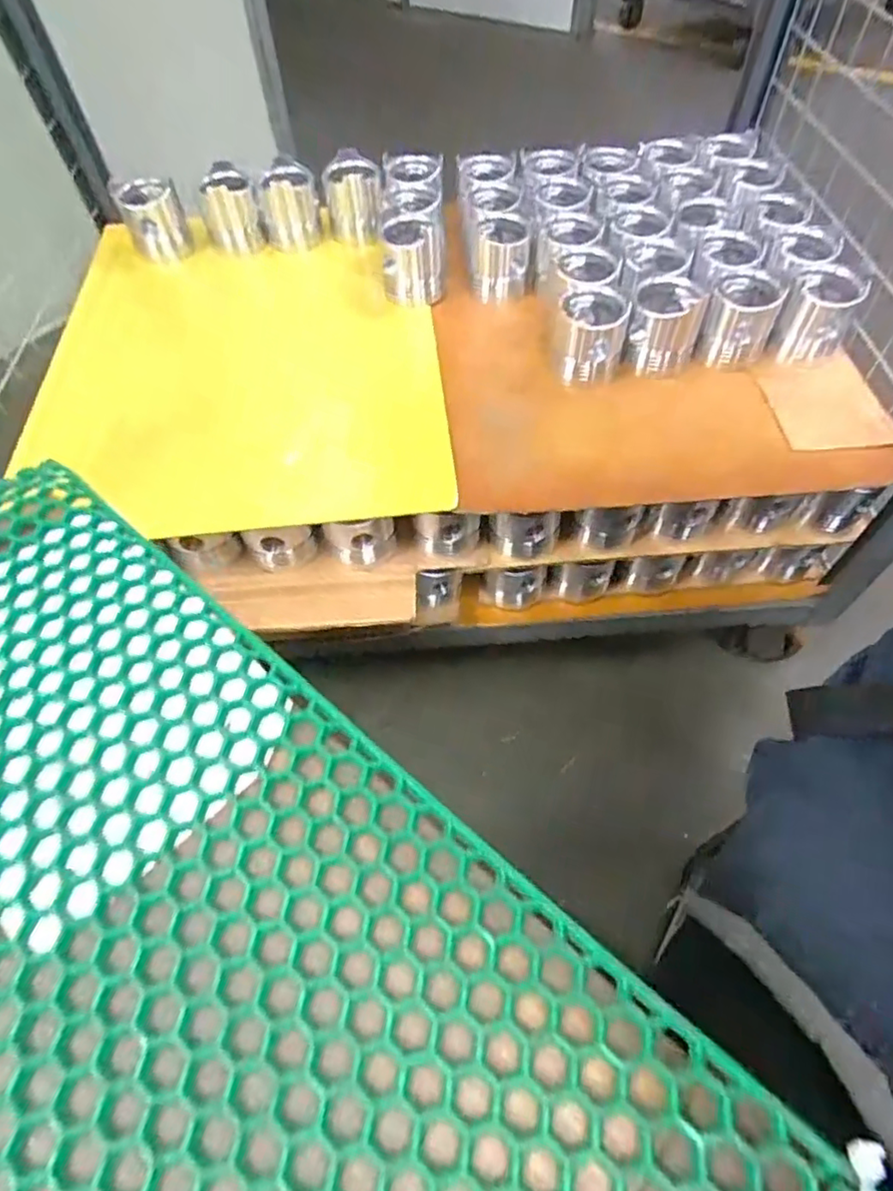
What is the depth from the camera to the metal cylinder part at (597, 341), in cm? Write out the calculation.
Opposite edges: (593, 288), (593, 383)
Physical size parallel to the image plane ≈ 11.5 cm
Size in the image = 383 − 288 = 95 px
Focal length ≈ 610 px
Depth = focal length × physical size ÷ size in the image = 610 × 11.5 ÷ 95 = 73.8 cm
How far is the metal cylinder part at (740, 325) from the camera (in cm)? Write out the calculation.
Opposite edges: (755, 270), (726, 366)
Physical size parallel to the image plane ≈ 12.4 cm
Size in the image = √((755 − 726)² + (366 − 270)²) = 100 px
Depth = focal length × physical size ÷ size in the image = 610 × 12.4 ÷ 100 = 75.6 cm
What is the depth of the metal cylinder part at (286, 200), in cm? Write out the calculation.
Opposite edges: (281, 159), (299, 251)
Physical size parallel to the image plane ≈ 14.1 cm
Size in the image = √((299 − 281)² + (251 − 159)²) = 94 px
Depth = focal length × physical size ÷ size in the image = 610 × 14.1 ÷ 94 = 91.5 cm
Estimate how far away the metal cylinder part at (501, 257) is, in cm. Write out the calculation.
Opposite edges: (503, 213), (498, 302)
Physical size parallel to the image plane ≈ 12.2 cm
Size in the image = √((503 − 498)² + (302 − 213)²) = 89 px
Depth = focal length × physical size ÷ size in the image = 610 × 12.2 ÷ 89 = 83.6 cm
